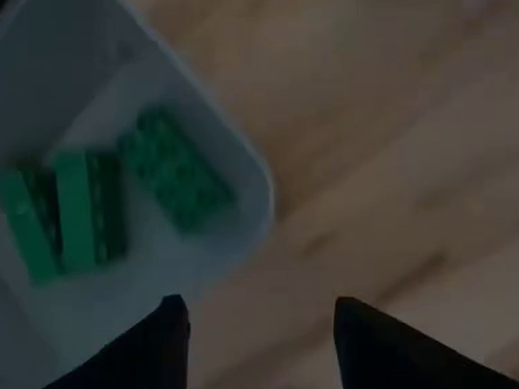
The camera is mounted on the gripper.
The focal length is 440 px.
Q1. Which way, right or left, should you tell someone standing behind the camera and facing the same way to turn so the grey bin located at <71, 67> is straight ahead?
A1. left

Q2. In the picture, is moving to the grey bin located at <71, 67> from the centre a move towards or away from the left edge?
A2. towards

